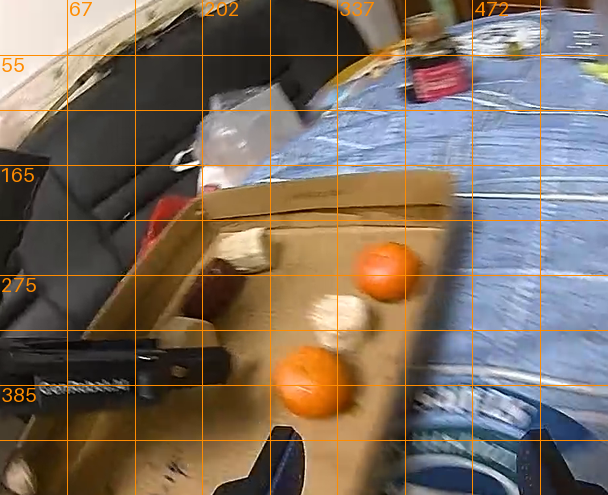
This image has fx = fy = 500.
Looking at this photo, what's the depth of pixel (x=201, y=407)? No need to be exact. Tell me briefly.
255 millimeters, roughly.

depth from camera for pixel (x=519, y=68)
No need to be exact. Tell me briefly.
Somewhere near 464 millimeters.

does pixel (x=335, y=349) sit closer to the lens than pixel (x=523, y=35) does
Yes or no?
yes

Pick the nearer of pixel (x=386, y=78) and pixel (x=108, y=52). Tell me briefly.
Pixel (x=386, y=78), by the look of it.

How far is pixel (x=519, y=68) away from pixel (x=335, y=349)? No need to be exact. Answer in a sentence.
The distance is about 388 millimeters.

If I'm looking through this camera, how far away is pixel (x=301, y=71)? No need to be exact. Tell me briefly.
1256 millimeters, roughly.

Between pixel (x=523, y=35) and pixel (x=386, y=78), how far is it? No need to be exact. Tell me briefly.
About 184 millimeters, straight-line.

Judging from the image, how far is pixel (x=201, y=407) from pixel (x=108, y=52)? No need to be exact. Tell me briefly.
Roughly 1239 millimeters in a straight line.

